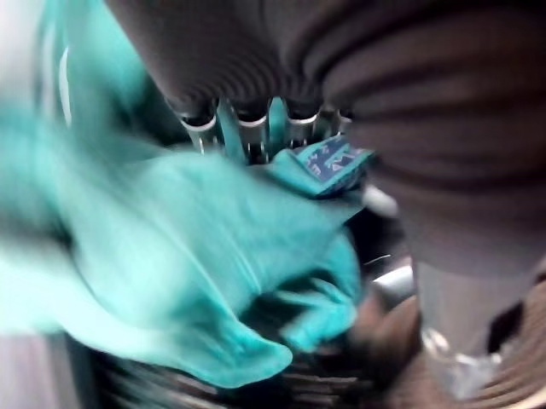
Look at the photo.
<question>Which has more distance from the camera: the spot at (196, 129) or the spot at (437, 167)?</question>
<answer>It would be the spot at (196, 129).</answer>
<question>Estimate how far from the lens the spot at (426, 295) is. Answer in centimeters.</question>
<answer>8.6 cm from the camera.</answer>
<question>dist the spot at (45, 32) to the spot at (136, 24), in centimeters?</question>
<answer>It's about 11.7 cm.</answer>
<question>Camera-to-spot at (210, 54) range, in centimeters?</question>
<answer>6.6 cm, roughly.</answer>
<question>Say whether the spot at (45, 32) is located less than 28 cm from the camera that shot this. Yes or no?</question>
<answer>Yes.</answer>
